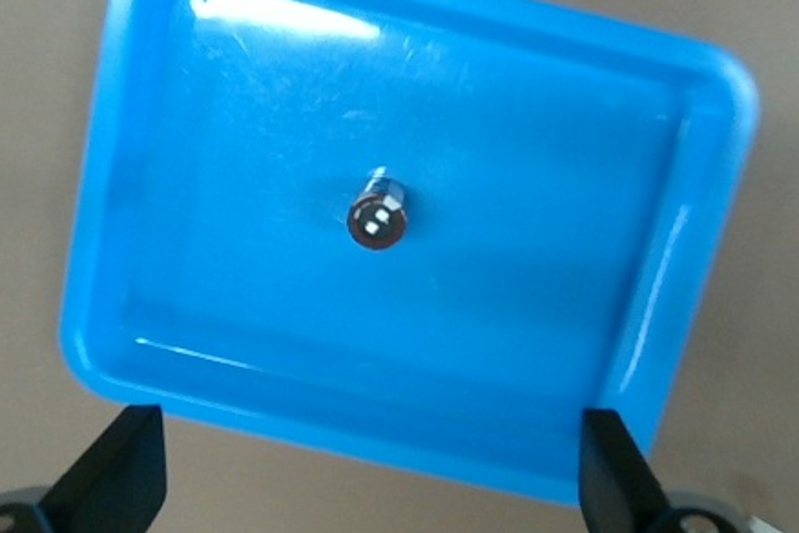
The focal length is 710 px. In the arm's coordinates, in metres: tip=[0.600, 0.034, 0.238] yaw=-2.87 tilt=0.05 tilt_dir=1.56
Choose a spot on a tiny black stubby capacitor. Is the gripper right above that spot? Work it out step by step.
Tiny black stubby capacitor: pixel (376, 219)
Spot straight below the gripper: (404, 232)
Offset right in the image ≈ -0.012 m
Offset up in the image ≈ 0.016 m
Image right, in the arm's axes = (cos(yaw), sin(yaw)) = (cos(-2.87), sin(-2.87)) = (-0.963, -0.268)
Image up, in the arm's axes = (-sin(yaw), cos(yaw)) = (0.268, -0.963)
Move = offset right * image right + offset up * image up = -0.012 * (-0.963, -0.268) + 0.016 * (0.268, -0.963) = (0.016, -0.012) m
Goal = tip + move = (0.600, 0.034) + (0.016, -0.012) = (0.616, 0.022) m
Distance to move = sqrt(0.016^2 + (-0.012)^2) = 0.02000 m
Lined up (within 0.02 m)? 0.02000 >= 0.02, so no
